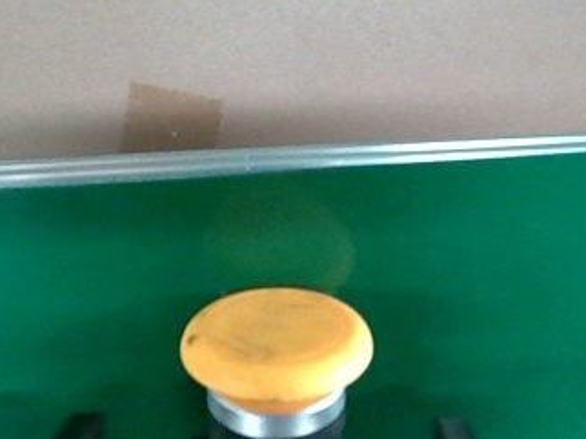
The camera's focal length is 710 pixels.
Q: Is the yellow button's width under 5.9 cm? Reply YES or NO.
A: YES
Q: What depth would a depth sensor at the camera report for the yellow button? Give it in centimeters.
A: Around 13.7 cm.
